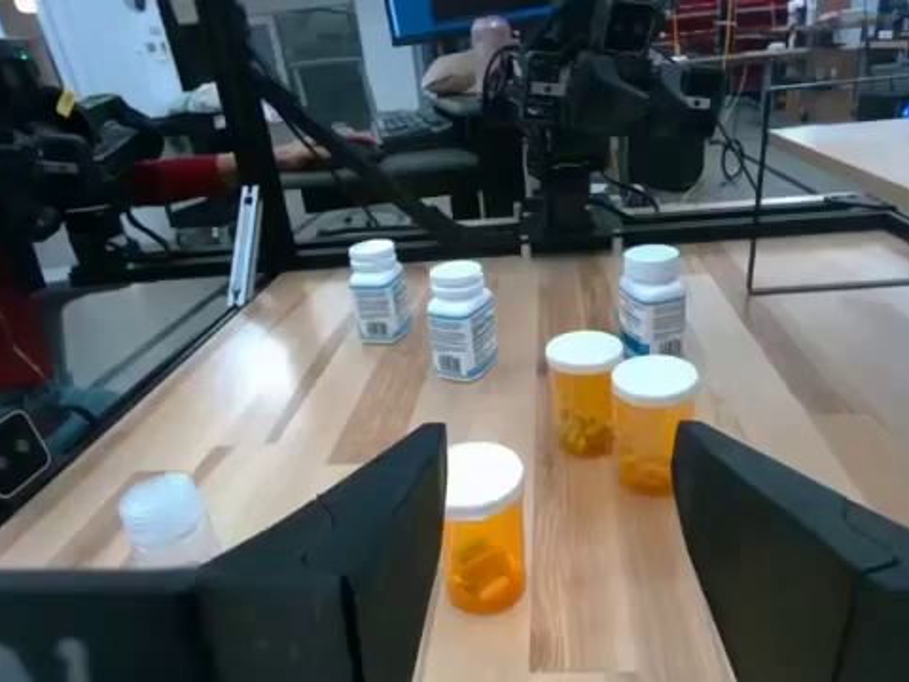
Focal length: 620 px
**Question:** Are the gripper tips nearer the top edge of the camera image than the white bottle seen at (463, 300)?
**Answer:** no

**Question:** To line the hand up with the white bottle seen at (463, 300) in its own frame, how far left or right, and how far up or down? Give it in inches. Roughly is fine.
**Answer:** 2 in to the left, then 3 in down

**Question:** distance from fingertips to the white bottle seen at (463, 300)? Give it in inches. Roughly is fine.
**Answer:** about 14 in

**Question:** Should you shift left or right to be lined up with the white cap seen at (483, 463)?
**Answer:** left

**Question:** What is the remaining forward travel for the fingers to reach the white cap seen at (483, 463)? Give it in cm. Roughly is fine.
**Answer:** about 14 cm

